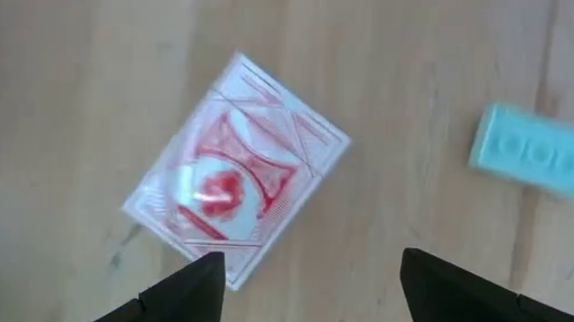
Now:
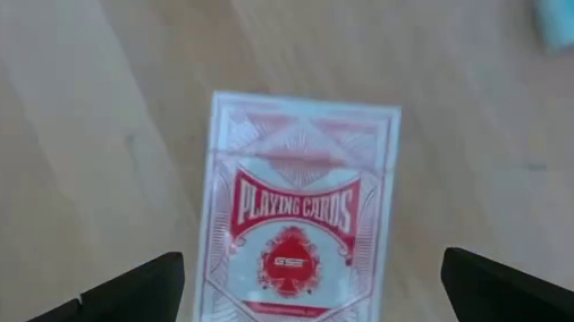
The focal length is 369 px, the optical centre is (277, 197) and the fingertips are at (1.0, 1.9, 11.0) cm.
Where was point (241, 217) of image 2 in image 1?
[207, 143]
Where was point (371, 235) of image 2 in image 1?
[285, 207]
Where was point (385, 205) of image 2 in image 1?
[304, 194]
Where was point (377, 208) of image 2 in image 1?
[298, 192]
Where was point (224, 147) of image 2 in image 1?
[223, 92]
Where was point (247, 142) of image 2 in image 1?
[241, 99]
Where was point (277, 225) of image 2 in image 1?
[228, 164]
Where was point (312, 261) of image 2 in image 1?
[236, 201]
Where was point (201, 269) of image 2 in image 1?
[159, 162]
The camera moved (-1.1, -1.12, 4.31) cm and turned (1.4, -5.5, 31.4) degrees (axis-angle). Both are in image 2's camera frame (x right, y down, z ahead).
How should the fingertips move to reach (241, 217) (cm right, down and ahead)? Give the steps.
Match in image 1: (207, 143)
Lens distortion: small
With the camera's turn undone = (207, 143) rotated by (-1.4, 5.5, -31.4) degrees = (226, 187)
Disparity in y = 187 − 217 = -30 px
Pixels from centre = 187 − 197 = -10 px
Depth = (focal length × move down − pixels from centre × move ahead) / disparity = (369 × (-1.12) − (-10) × 4.31) / (-30) = (-413.28 − (-43.1)) / (-30) = -370.18 / (-30) = 12.3 cm
Right of the camera = (x − centre x) × depth / focal length = (241 − 277) × 12.3 / 369 = -1.2 cm
Down from the camera = (y − centre y) × depth / focal length = (217 − 197) × 12.3 / 369 = 0.7 cm
From the fingertips = (right, down, depth) − fingertips = (-1.2, 0.7, 12.3) − (1.0, 1.9, 11.0) = (-2.2, -1.2, 1.3) cm
Would closing now pinch that exact spot? no
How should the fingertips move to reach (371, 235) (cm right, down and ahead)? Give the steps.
Match in image 1: (285, 207)
Lens distortion: small
With the camera's turn undone = (285, 207) rotated by (-1.4, 5.5, -31.4) degrees = (325, 200)
Disparity in x = 325 − 371 = -46 px
Pixels from centre = 325 − 277 = 48 px
Depth = (focal length × move right − pixels from centre × move ahead) / disparity = (369 × (-1.1) − 48 × 4.31) / (-46) = (-405.9 − 206.88) / (-46) = -612.78 / (-46) = 13.3 cm
Right of the camera = (x − centre x) × depth / focal length = (371 − 277) × 13.3 / 369 = 3.4 cm
Down from the camera = (y − centre y) × depth / focal length = (235 − 197) × 13.3 / 369 = 1.4 cm
From the fingertips = (right, down, depth) − fingertips = (3.4, 1.4, 13.3) − (1.0, 1.9, 11.0) = (2.4, -0.5, 2.3) cm
Would closing now pinch that exact spot? no
